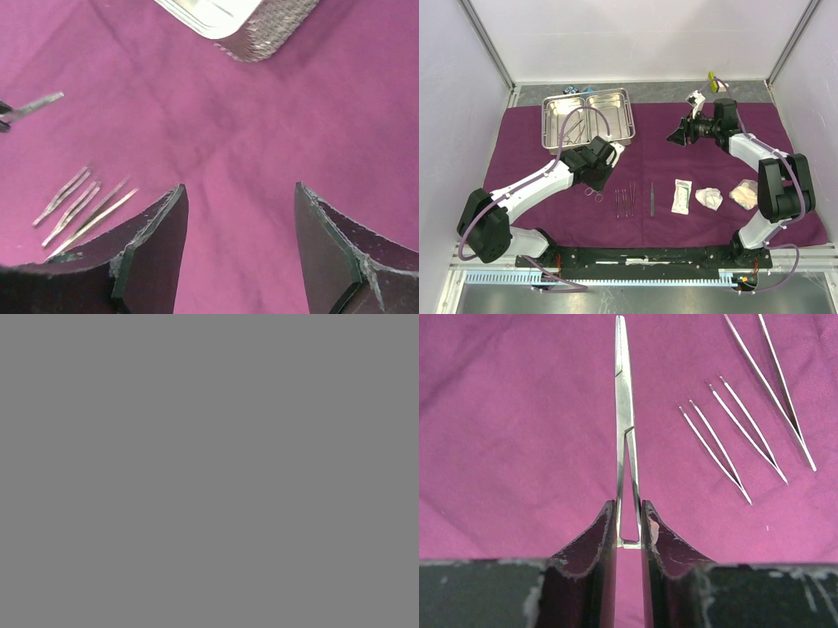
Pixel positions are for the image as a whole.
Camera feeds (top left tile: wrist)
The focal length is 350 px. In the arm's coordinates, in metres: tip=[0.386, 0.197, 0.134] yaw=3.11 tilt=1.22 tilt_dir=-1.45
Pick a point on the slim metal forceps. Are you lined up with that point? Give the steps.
Slim metal forceps: at (27, 108)
Going straight down, the gripper lands at: (303, 220)
Gap right in the picture ≈ -0.276 m
Gap up in the picture ≈ 0.123 m
Picture right, in the arm's axes = (cos(yaw), sin(yaw)) = (cos(3.11), sin(3.11)) = (-1.000, 0.032)
Picture up, in the arm's axes = (-sin(yaw), cos(yaw)) = (-0.032, -1.000)
Move = gap right × picture right + gap up × picture up = -0.276 × (-1.000, 0.032) + 0.123 × (-0.032, -1.000) = (0.272, -0.132) m
New position = tip + move = (0.386, 0.197) + (0.272, -0.132) = (0.658, 0.065) m
Length of the move = √(0.272² + (-0.132)²) = 0.302 m
Lined up (within 0.02 m)? 0.302 ≥ 0.02, so no
